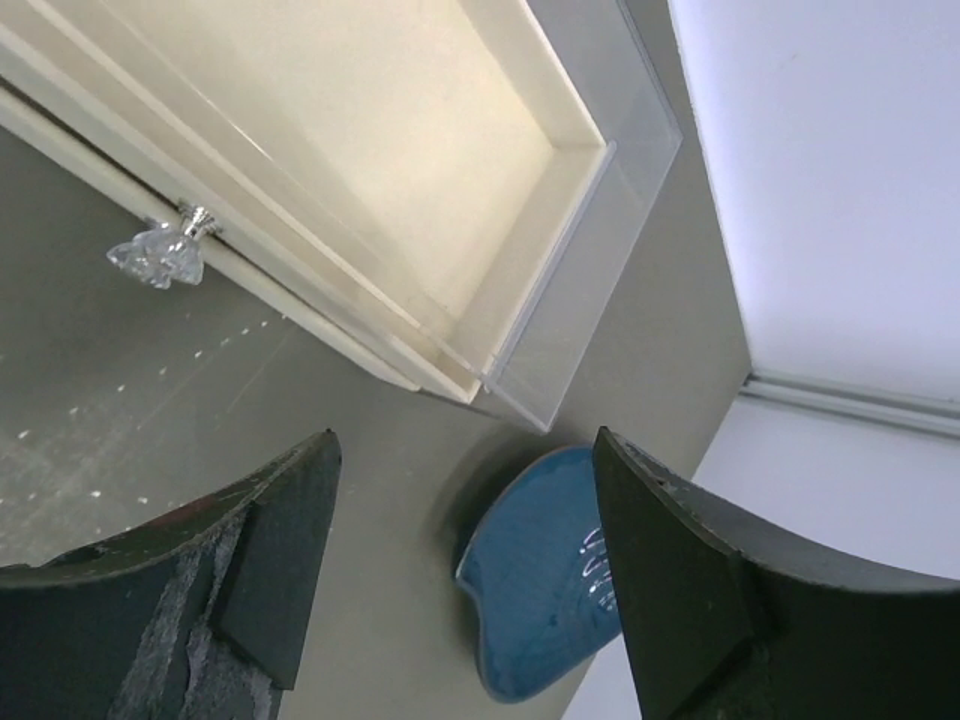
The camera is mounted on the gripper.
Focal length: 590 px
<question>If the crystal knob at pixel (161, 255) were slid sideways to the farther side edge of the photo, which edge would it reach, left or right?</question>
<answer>Right</answer>
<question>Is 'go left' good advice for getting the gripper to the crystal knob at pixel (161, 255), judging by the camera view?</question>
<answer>Yes</answer>
